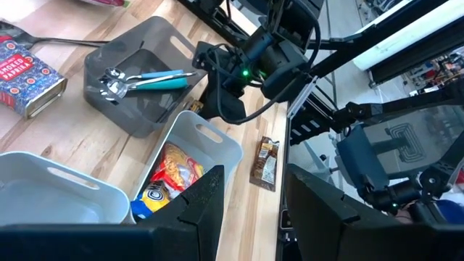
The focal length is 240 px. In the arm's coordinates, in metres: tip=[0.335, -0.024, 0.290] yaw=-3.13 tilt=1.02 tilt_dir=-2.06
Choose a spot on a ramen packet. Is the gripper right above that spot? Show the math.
Ramen packet: at (179, 171)
Going straight down, the gripper lands at: (108, 229)
Gap right in the picture ≈ 0.054 m
Gap up in the picture ≈ 0.070 m
Picture right, in the arm's axes = (cos(yaw), sin(yaw)) = (cos(-3.13), sin(-3.13)) = (-1.000, -0.012)
Picture up, in the arm's axes = (-sin(yaw), cos(yaw)) = (0.012, -1.000)
Move = gap right * picture right + gap up * picture up = 0.054 * (-1.000, -0.012) + 0.070 * (0.012, -1.000) = (-0.053, -0.071) m
New position = tip + move = (0.335, -0.024) + (-0.053, -0.071) = (0.282, -0.095) m
Distance to move = sqrt((-0.053)^2 + (-0.071)^2) = 0.089 m
Lined up (within 0.02 m)? 0.089 >= 0.02, so no
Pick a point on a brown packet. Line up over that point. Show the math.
Brown packet: at (263, 170)
Going straight down, the gripper lands at: (108, 229)
Gap right in the picture ≈ 0.301 m
Gap up in the picture ≈ 0.148 m
Picture right, in the arm's axes = (cos(yaw), sin(yaw)) = (cos(-3.13), sin(-3.13)) = (-1.000, -0.012)
Picture up, in the arm's axes = (-sin(yaw), cos(yaw)) = (0.012, -1.000)
Move = gap right * picture right + gap up * picture up = 0.301 * (-1.000, -0.012) + 0.148 * (0.012, -1.000) = (-0.299, -0.152) m
New position = tip + move = (0.335, -0.024) + (-0.299, -0.152) = (0.036, -0.176) m
Distance to move = sqrt((-0.299)^2 + (-0.152)^2) = 0.335 m
Lined up before moving (within 0.02 m)? 0.335 >= 0.02, so no
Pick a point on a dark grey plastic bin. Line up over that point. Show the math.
Dark grey plastic bin: at (142, 51)
Going straight down, the gripper lands at: (108, 229)
Gap right in the picture ≈ -0.014 m (measured parallel to the ground, though from here the point appears right of the landing spot)
Gap up in the picture ≈ 0.329 m
Picture right, in the arm's axes = (cos(yaw), sin(yaw)) = (cos(-3.13), sin(-3.13)) = (-1.000, -0.012)
Picture up, in the arm's axes = (-sin(yaw), cos(yaw)) = (0.012, -1.000)
Move = gap right * picture right + gap up * picture up = -0.014 * (-1.000, -0.012) + 0.329 * (0.012, -1.000) = (0.018, -0.329) m
New position = tip + move = (0.335, -0.024) + (0.018, -0.329) = (0.353, -0.353) m
Distance to move = sqrt(0.018^2 + (-0.329)^2) = 0.329 m
Lined up before moving (within 0.02 m)? 0.329 >= 0.02, so no
